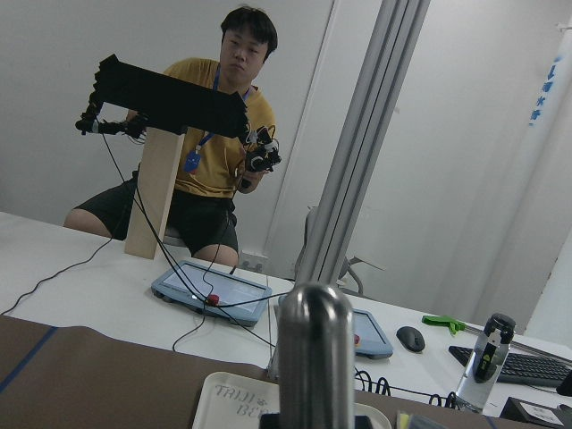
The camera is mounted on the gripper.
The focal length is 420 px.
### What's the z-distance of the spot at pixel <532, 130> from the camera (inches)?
roughly 93.0in

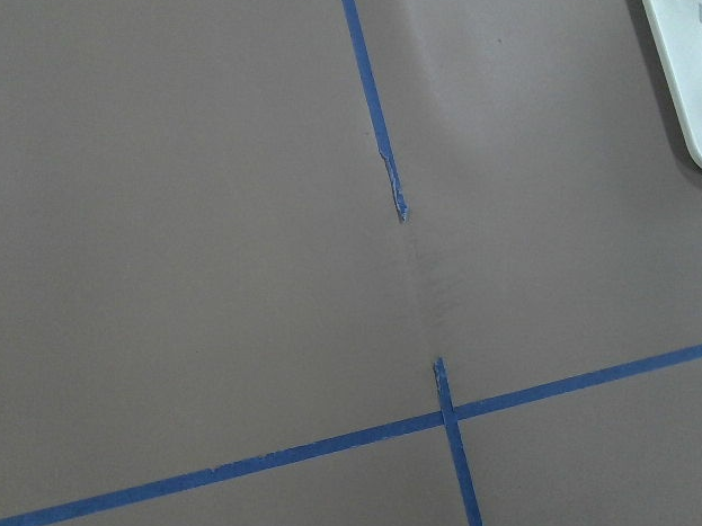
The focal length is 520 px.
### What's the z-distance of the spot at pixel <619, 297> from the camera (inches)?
roughly 16.2in

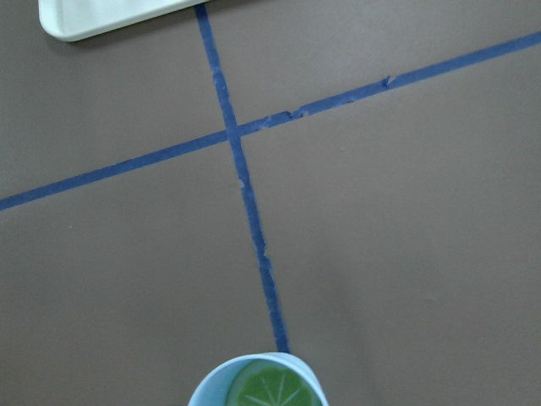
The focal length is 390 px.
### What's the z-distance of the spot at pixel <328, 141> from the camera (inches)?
roughly 12.1in

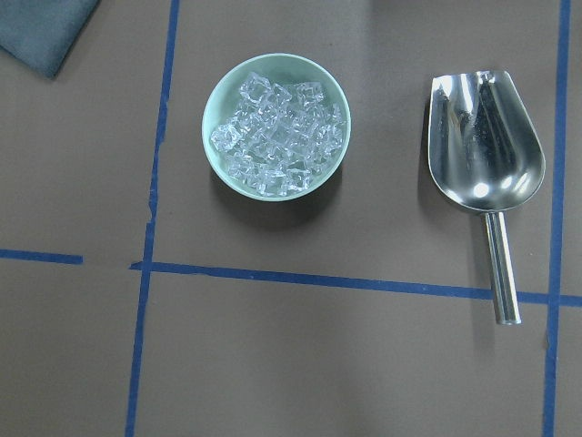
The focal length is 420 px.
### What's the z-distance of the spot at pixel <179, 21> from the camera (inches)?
roughly 18.0in

